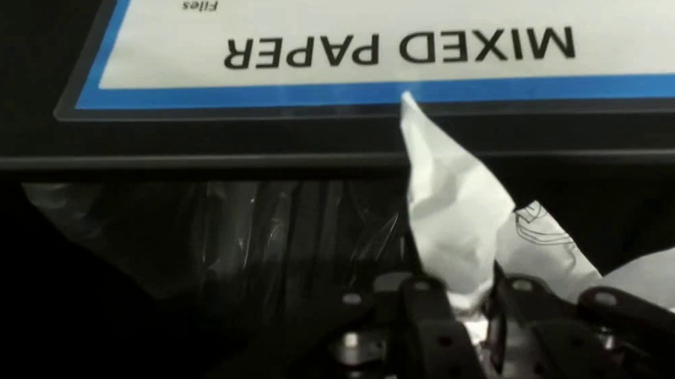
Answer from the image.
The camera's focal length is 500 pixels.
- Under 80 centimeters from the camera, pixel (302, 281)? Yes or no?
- yes
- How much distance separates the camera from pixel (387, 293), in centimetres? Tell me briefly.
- Roughly 13.1 centimeters from the viewpoint.
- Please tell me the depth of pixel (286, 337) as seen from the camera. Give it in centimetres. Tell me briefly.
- 10.5 centimeters, roughly.
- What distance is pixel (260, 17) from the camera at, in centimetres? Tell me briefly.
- Approximately 23.0 centimeters.
